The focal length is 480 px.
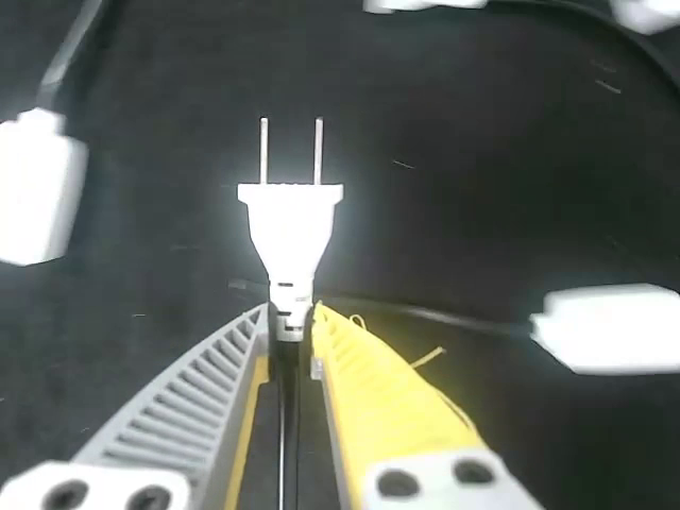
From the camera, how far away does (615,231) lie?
20.7 cm

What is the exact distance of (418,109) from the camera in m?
0.200

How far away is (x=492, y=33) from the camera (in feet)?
0.647

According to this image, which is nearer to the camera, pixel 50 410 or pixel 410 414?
pixel 410 414

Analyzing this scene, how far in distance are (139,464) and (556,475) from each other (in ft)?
0.671

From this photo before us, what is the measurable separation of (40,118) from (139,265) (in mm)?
70

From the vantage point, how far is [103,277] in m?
0.204

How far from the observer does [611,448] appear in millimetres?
216

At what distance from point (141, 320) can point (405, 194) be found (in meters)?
0.124

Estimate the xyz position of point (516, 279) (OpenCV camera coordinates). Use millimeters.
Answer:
(81, 14, 208)

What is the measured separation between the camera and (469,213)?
0.672 feet

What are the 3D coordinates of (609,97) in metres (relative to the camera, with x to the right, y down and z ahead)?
(0.116, -0.062, 0.201)

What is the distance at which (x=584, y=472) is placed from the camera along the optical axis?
0.217 metres

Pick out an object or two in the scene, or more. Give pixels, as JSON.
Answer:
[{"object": "white plug", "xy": [290, 228]}]

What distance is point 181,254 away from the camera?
204 mm

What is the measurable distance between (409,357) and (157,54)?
16.4 centimetres

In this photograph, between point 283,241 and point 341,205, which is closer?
point 283,241
